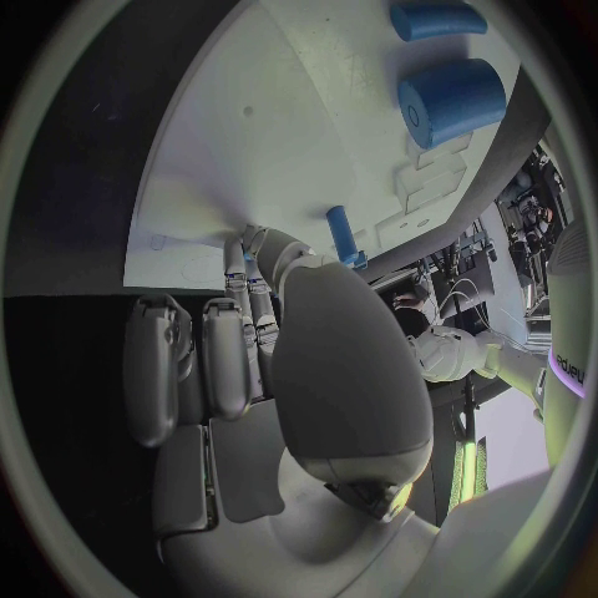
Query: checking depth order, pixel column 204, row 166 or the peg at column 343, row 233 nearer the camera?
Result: pixel column 204, row 166
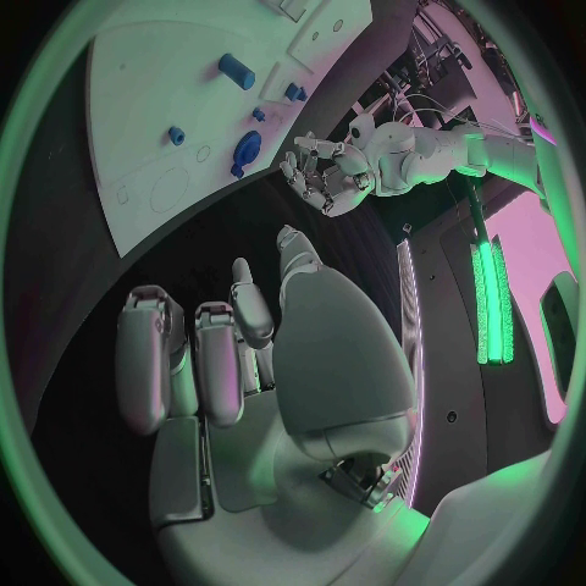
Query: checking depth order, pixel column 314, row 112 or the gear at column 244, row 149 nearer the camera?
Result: the gear at column 244, row 149
